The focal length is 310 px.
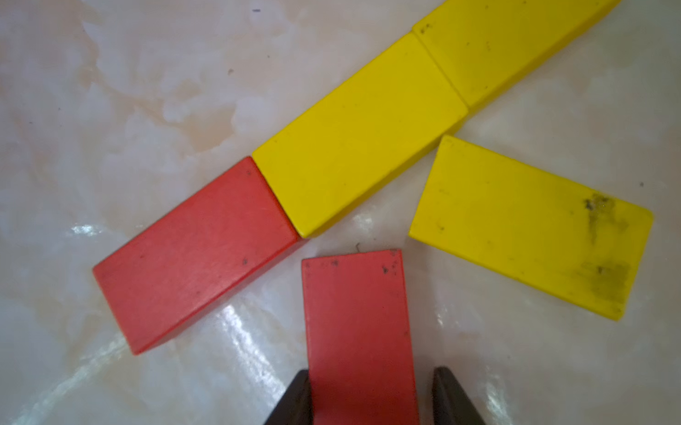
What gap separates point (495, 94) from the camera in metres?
0.096

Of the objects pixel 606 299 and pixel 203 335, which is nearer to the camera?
pixel 606 299

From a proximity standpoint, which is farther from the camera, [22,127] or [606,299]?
[22,127]

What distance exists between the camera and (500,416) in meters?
0.096

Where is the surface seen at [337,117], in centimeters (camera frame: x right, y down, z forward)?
(0.0, -2.8, 9.7)

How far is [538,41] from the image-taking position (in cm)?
8.9

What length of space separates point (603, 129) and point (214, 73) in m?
0.140

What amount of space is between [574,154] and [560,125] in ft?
0.034

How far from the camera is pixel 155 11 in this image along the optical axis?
127mm

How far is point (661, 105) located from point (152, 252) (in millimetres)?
173

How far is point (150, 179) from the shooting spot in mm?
121

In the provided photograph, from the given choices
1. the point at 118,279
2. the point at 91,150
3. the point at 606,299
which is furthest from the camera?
the point at 91,150

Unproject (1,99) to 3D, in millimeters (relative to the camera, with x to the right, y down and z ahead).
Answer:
(-130, -41, 133)

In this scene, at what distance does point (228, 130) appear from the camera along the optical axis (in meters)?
0.118

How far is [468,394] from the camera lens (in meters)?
0.098

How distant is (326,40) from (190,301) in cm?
9.5

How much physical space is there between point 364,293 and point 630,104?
0.109m

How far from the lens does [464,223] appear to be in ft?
0.295

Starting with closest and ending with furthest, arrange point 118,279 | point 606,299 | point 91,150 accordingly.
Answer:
point 606,299 < point 118,279 < point 91,150

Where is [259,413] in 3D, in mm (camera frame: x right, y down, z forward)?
(-27, 64, 109)

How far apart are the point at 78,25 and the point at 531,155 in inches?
6.98

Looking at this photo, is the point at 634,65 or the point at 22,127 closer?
the point at 634,65

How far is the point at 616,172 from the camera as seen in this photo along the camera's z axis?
96 mm
